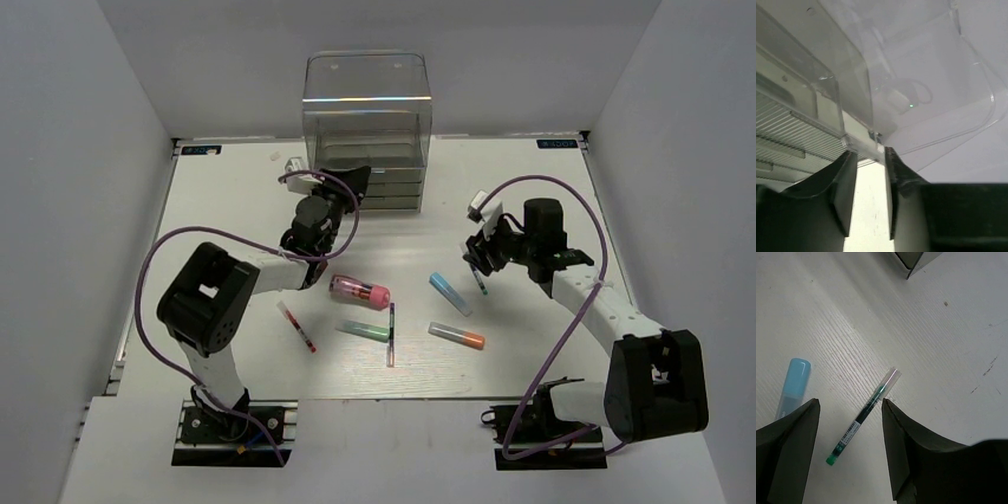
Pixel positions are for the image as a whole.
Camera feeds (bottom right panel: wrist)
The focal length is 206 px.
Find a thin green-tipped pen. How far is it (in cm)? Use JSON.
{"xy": [864, 414], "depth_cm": 25.0}
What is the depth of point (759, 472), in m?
0.062
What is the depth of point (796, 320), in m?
0.257
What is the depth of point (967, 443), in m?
0.270
